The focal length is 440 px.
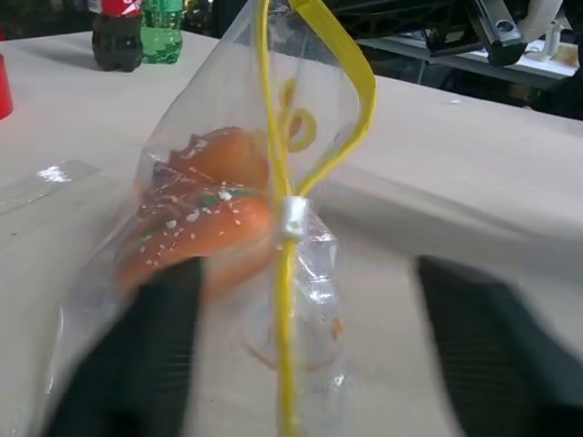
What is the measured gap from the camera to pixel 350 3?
0.208 m

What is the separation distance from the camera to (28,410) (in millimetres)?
145

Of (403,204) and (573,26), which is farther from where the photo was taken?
(403,204)

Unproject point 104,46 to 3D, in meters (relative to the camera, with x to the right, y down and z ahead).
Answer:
(-0.219, -0.202, 0.515)

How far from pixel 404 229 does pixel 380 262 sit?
1.89 inches

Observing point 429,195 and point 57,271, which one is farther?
point 429,195

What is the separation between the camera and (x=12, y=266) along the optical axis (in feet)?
0.694

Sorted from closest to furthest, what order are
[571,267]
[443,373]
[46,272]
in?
[443,373] < [46,272] < [571,267]

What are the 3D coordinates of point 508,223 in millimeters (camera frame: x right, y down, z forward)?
(149, 4, 313)

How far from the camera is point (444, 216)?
1.019ft

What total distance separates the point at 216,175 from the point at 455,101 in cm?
49.1

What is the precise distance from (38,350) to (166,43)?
19.53 inches

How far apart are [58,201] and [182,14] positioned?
1.275 feet

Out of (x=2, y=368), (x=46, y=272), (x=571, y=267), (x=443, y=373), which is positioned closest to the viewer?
(x=443, y=373)

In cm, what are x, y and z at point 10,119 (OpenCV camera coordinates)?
(-24.4, -8.6, 37.3)

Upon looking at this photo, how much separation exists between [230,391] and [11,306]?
4.19 inches

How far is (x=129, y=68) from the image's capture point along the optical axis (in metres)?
0.532

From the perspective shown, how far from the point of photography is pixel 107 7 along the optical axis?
49.0 centimetres

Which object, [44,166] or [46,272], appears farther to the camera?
[44,166]

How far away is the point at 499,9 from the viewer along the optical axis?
0.202 metres

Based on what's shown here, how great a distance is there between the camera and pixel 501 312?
7.6cm

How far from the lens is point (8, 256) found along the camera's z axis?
217mm

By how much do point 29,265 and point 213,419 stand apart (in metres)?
0.129
